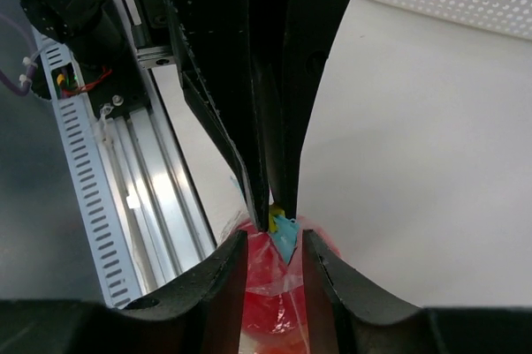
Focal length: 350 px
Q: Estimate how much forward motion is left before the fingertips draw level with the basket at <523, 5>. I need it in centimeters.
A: 32.3
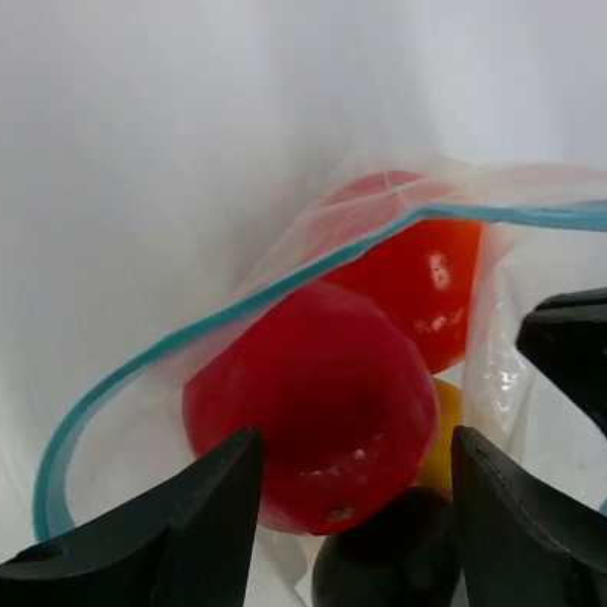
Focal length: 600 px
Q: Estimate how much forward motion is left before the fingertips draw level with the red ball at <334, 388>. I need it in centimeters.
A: 1.9
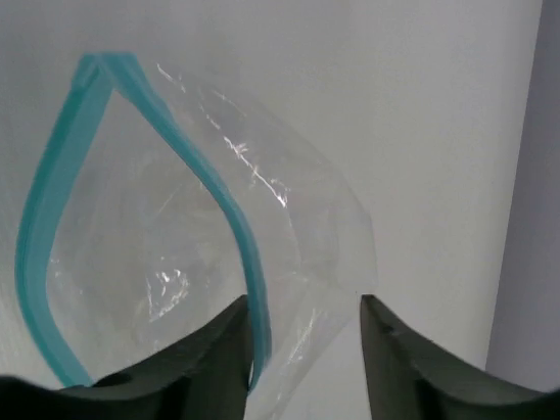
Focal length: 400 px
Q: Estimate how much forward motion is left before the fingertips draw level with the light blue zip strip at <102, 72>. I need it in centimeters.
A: 9.2
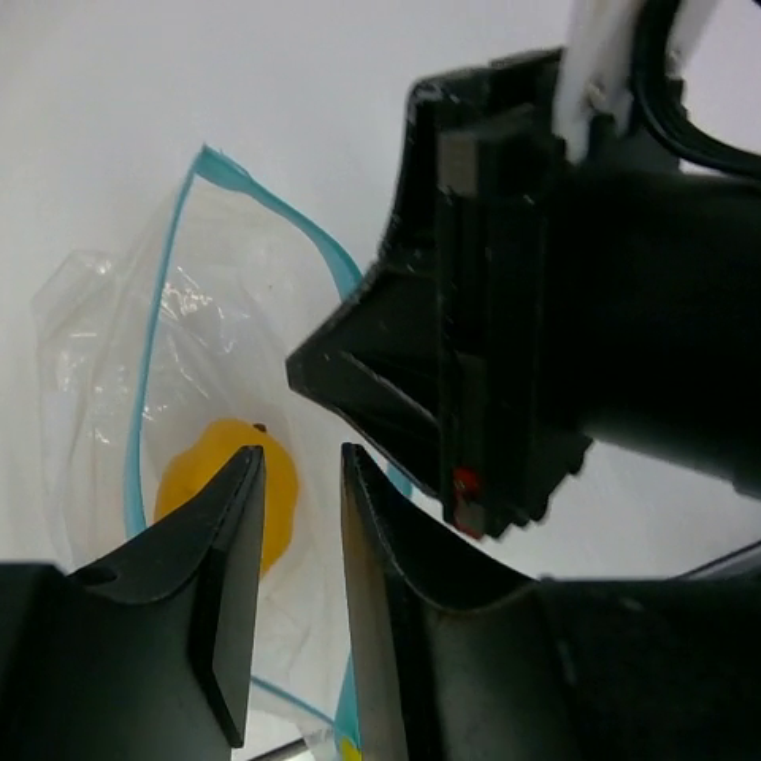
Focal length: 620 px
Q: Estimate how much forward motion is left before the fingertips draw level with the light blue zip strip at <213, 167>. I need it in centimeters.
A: 26.9
